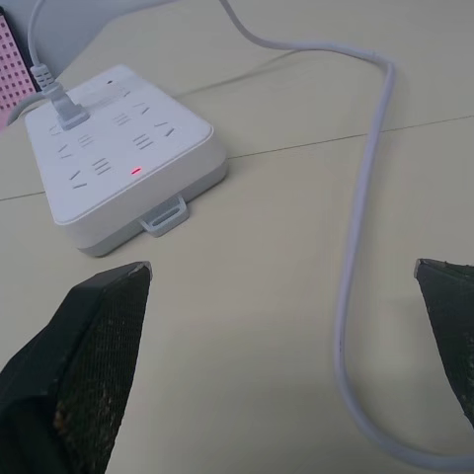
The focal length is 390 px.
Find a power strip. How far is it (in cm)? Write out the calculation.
Location: (124, 157)
Endpoints: (48, 198), (198, 117)
Size in pixels = sqrt((198 - 48)^2 + (198 - 117)^2) = 170 px
Real size: about 9.2 cm
Distance from the camera = focal length * real size / size in pixels = 390 * 9.2 / 170 = 21.1 cm
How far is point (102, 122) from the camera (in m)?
0.252
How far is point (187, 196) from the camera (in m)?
0.211
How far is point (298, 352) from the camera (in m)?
0.133
